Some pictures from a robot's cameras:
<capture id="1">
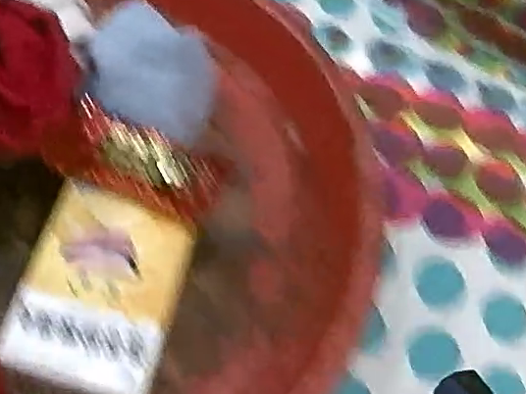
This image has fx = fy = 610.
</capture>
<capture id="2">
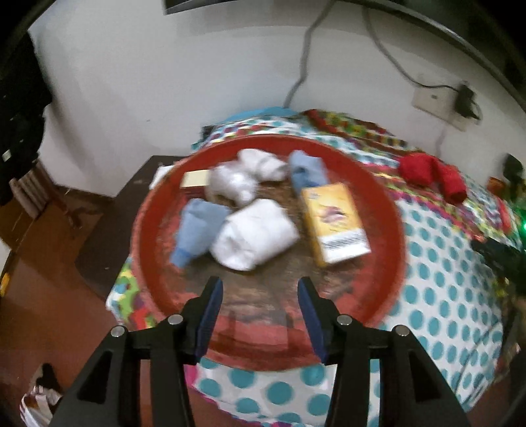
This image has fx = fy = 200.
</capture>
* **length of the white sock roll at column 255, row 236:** 3.4 inches
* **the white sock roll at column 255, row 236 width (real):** 2.3 inches
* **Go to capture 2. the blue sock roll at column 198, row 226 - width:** 1.5 inches
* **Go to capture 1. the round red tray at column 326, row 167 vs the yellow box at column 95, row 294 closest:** The yellow box
